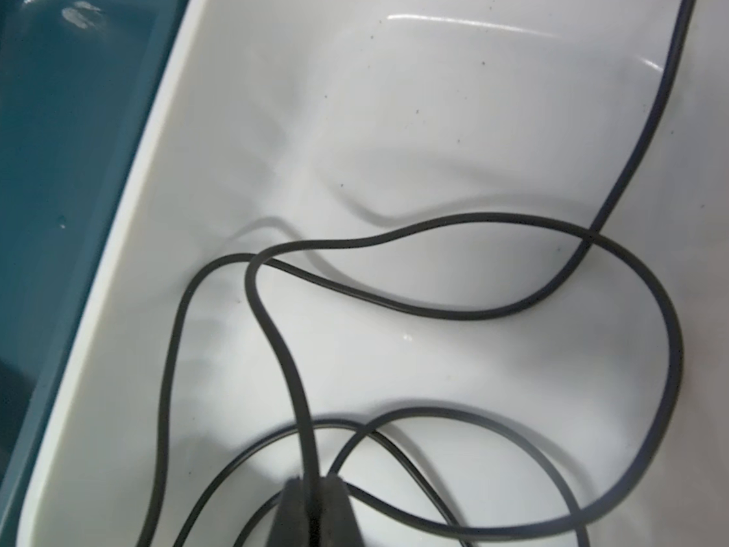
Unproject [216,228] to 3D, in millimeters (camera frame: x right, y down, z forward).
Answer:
(-52, -15, 147)

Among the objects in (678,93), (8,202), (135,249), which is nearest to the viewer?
(135,249)

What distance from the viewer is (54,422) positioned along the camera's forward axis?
0.373 ft

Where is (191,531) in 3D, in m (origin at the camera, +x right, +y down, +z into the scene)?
(-0.066, 0.090, 0.162)

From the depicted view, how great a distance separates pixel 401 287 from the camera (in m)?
0.160

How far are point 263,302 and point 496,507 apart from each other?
102 millimetres

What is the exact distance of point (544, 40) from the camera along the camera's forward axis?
0.152 meters

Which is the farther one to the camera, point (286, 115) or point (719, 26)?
point (286, 115)

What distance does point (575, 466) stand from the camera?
14.6 centimetres

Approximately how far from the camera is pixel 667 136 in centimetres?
14.3

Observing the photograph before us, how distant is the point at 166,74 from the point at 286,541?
0.109m

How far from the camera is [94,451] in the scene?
0.125 metres

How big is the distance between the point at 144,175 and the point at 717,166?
160 millimetres

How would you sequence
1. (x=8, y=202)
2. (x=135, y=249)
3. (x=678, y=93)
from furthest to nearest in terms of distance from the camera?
(x=8, y=202) > (x=678, y=93) > (x=135, y=249)

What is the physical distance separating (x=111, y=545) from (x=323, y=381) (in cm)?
8.3

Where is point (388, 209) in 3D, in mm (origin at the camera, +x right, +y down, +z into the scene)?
(8, -22, 162)

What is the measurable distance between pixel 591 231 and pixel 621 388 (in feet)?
0.148

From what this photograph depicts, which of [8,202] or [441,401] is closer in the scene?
[441,401]

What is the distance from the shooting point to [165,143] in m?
0.116

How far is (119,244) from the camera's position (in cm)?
11.3

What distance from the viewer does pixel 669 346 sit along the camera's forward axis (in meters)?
0.140

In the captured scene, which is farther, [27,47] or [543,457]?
[27,47]

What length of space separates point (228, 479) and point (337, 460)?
4.6 centimetres
